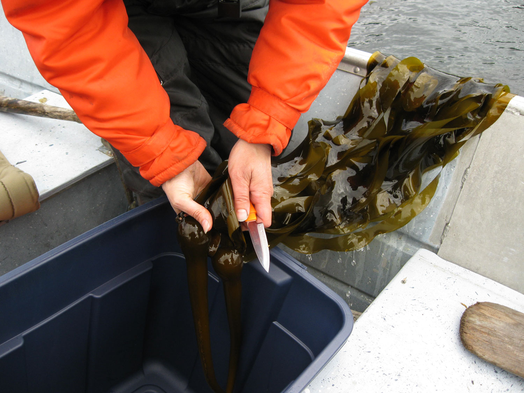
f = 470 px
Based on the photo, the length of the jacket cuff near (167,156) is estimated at 12 cm.
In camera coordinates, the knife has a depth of 82 cm.
